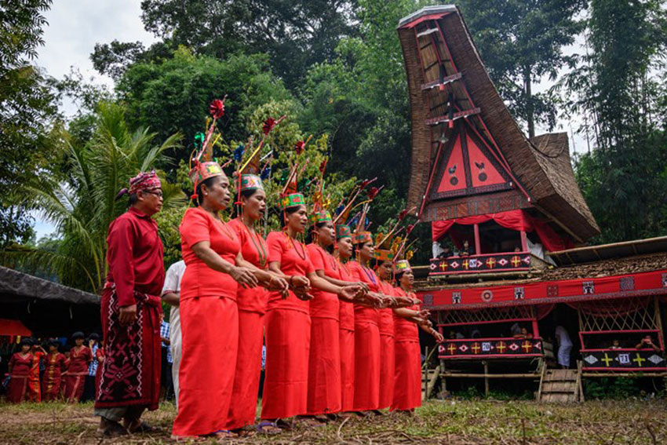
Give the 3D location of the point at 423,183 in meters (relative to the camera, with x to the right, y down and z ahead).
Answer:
(2.56, -1.12, 17.42)

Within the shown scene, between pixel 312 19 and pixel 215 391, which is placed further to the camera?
pixel 312 19

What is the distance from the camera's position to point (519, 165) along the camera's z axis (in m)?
15.9

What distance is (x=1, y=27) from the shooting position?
10055 mm

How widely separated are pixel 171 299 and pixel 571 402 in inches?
387

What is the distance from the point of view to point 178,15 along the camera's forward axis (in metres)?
25.4

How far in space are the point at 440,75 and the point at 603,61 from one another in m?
7.01

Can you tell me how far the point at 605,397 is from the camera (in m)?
12.4

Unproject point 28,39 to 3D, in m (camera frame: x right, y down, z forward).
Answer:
(-5.32, -3.19, 10.66)

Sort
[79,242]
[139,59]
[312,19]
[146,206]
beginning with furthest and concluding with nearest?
1. [312,19]
2. [139,59]
3. [79,242]
4. [146,206]

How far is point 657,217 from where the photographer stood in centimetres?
1959

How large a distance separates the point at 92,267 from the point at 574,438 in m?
13.0

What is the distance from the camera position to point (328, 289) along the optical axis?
15.2 feet

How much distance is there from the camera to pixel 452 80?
16.2 metres

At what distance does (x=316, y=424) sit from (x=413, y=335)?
2.33 m

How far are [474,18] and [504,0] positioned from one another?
5.00ft

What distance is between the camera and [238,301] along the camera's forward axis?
3.77m

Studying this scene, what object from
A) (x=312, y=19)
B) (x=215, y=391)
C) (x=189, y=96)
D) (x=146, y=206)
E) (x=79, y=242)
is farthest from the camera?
(x=312, y=19)

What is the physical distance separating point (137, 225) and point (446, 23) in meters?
13.8

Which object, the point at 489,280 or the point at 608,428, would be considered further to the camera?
the point at 489,280

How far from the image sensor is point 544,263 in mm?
16719

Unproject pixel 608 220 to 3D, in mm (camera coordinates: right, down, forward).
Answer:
(9306, -53, 20672)
